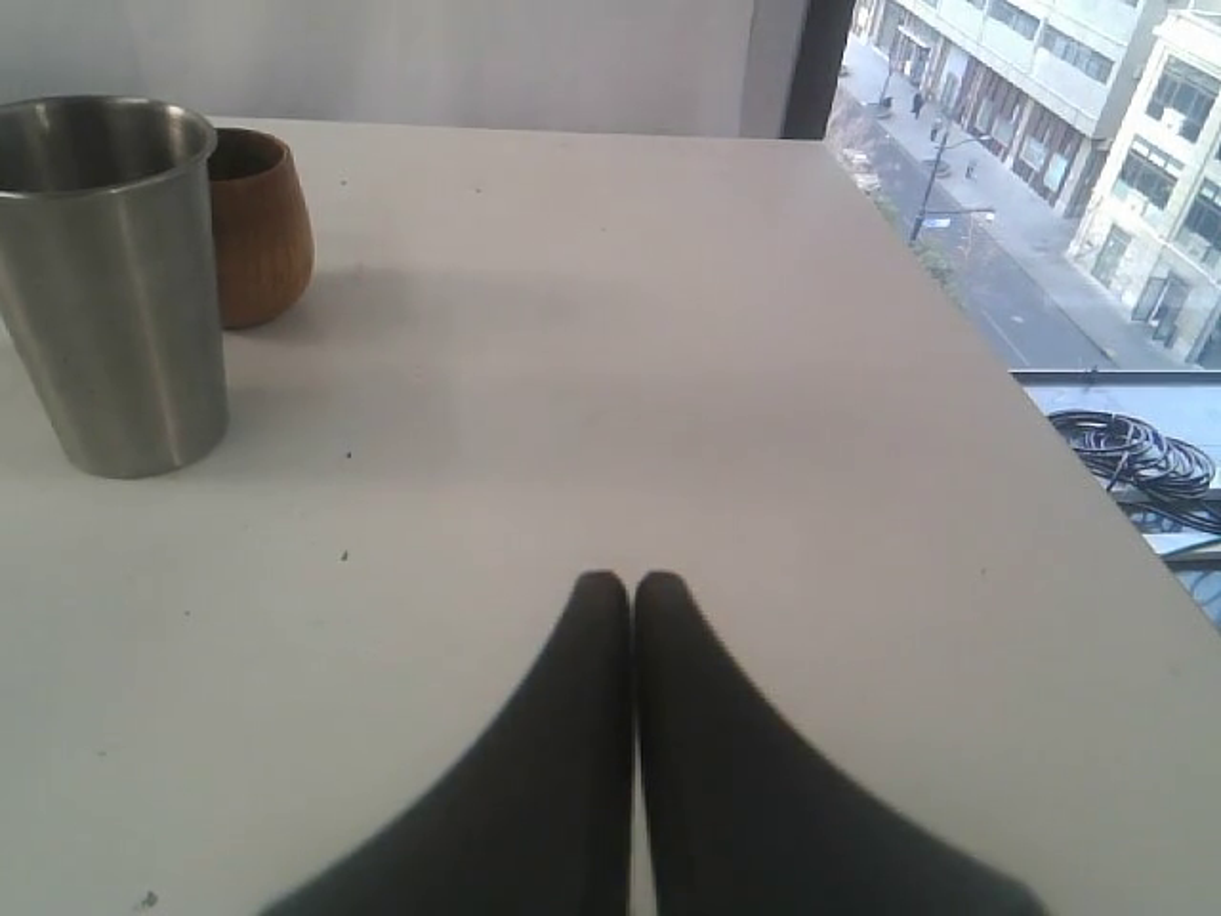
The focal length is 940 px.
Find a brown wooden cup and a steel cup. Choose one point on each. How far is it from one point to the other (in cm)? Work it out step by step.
Brown wooden cup: at (258, 224), depth ≈ 45.1 cm
Steel cup: at (113, 285), depth ≈ 33.2 cm
Difference in the image plane ≈ 4.6 cm
Depth difference = 45.1 - 33.2 = 11.9 cm
Distance = sqrt(difference in the image plane^2 + depth difference^2) = sqrt(4.6^2 + 11.9^2) = 12.8 cm
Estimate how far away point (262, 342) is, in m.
0.48
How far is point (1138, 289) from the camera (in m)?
1.63
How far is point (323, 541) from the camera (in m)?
0.37
